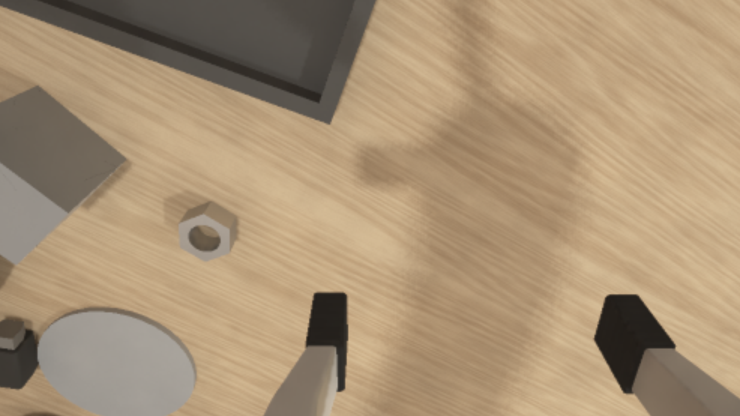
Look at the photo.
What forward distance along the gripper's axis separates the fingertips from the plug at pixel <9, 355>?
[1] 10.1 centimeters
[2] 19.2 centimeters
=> 1
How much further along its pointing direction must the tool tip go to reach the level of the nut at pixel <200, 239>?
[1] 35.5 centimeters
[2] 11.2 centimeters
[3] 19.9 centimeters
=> 2
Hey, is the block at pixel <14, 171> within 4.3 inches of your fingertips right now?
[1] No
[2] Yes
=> 1
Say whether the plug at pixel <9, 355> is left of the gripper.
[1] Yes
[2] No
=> 1
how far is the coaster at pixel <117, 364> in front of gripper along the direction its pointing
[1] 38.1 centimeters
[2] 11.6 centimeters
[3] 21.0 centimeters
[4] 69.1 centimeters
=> 2
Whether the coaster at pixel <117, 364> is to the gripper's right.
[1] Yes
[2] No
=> 2
